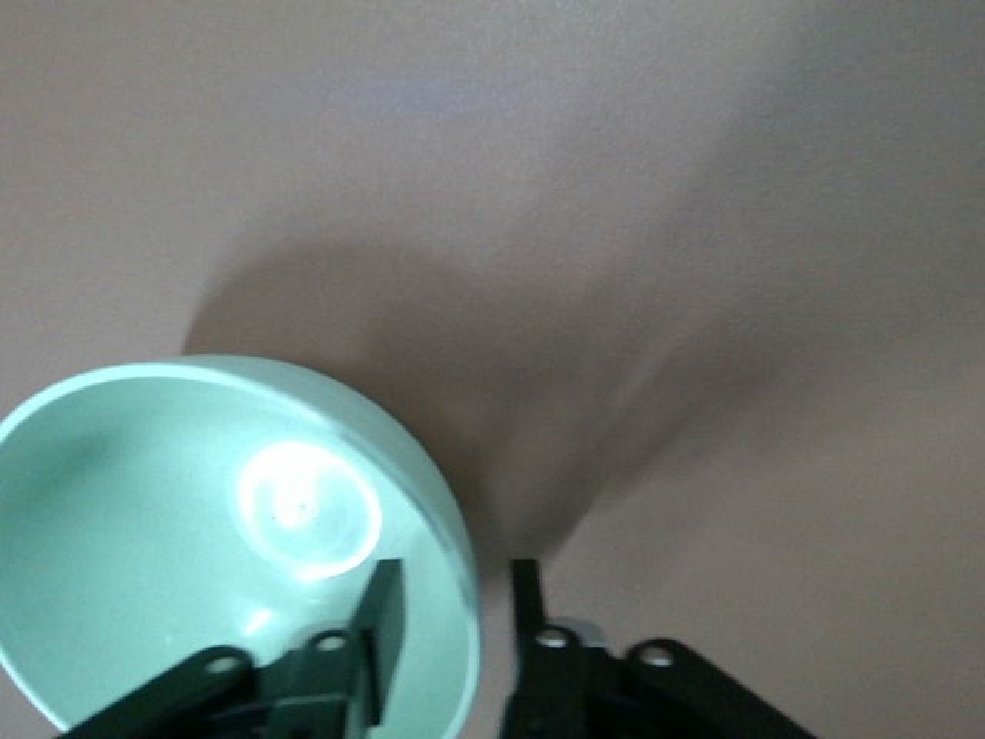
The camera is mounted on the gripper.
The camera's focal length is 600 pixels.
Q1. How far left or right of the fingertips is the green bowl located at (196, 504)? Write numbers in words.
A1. seventy-eight millimetres left

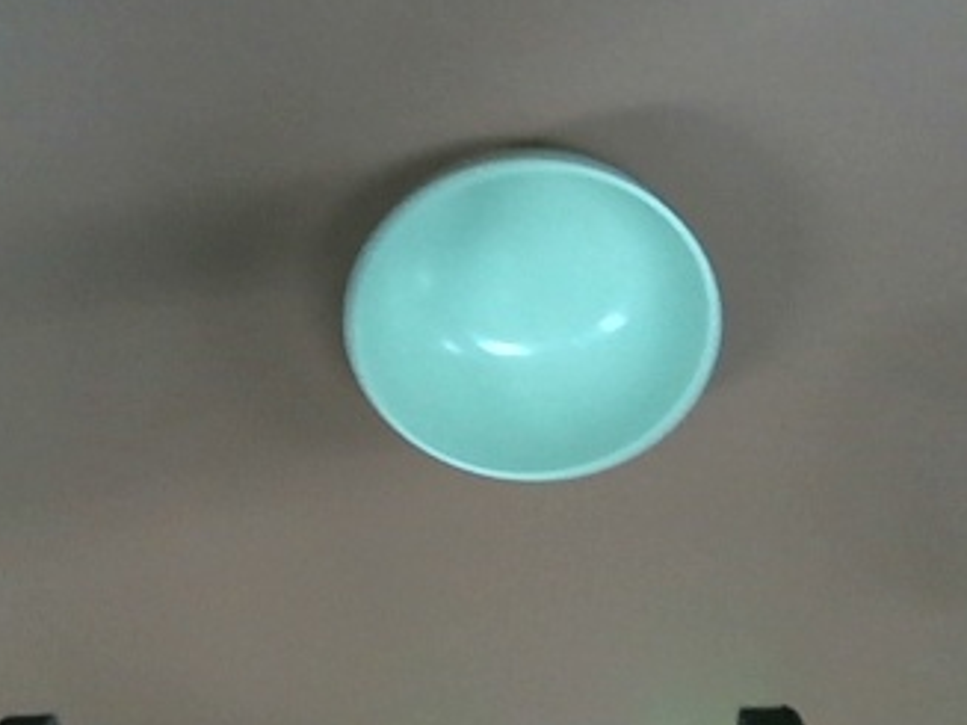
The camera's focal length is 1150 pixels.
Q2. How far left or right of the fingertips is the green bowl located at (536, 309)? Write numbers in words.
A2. thirty-seven millimetres right

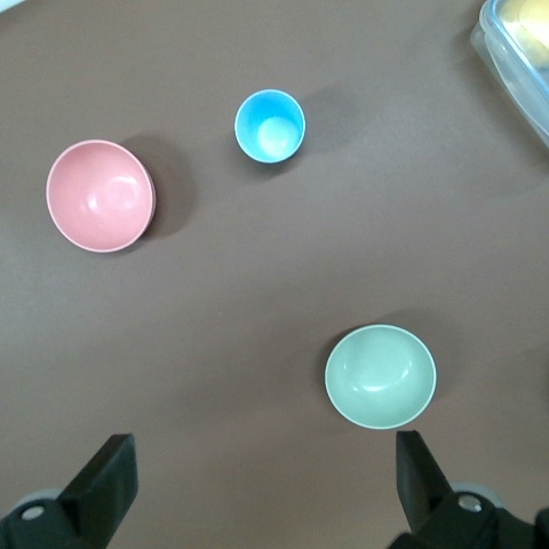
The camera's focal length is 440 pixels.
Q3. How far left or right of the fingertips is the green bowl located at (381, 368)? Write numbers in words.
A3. one hundred twenty-seven millimetres right

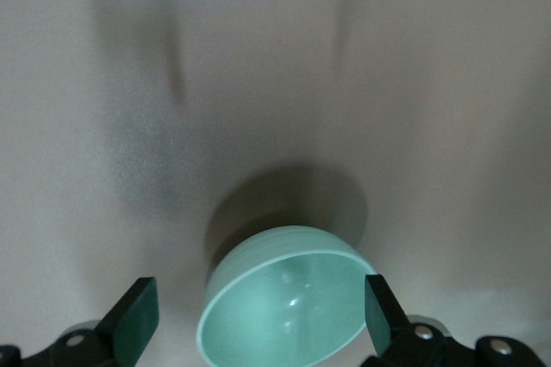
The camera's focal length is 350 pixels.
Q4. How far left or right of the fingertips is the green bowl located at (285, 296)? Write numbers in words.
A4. eleven millimetres right

